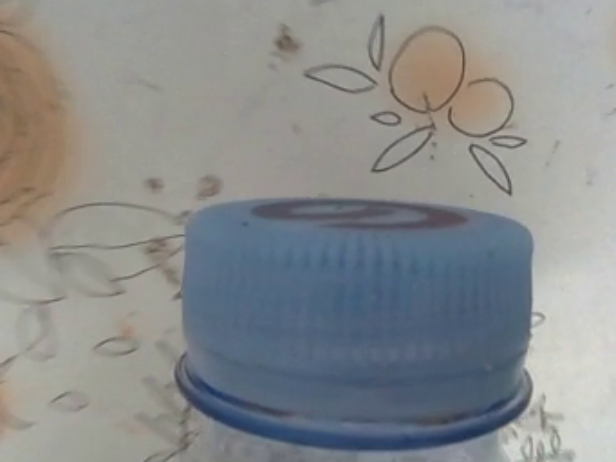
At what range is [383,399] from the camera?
6.1 centimetres

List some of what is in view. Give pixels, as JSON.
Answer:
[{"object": "blue cap", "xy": [356, 311]}]

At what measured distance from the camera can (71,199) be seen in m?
0.119

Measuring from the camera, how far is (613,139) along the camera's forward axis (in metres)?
0.110

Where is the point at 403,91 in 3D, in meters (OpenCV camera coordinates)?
(0.015, -0.021, 0.110)

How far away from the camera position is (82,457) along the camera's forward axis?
13.5 centimetres

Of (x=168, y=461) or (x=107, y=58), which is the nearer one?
(x=107, y=58)

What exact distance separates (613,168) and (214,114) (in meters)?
0.063

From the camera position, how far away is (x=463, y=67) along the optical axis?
109 mm

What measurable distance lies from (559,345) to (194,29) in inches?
3.14

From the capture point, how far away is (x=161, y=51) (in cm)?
11.0

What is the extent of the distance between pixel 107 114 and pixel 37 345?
45 millimetres

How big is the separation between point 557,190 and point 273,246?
71 millimetres

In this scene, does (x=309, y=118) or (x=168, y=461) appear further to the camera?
(x=168, y=461)

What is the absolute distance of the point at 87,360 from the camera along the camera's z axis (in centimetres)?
12.8

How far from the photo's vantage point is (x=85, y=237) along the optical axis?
4.75 inches

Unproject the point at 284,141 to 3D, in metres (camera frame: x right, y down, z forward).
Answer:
(-0.004, -0.014, 0.114)
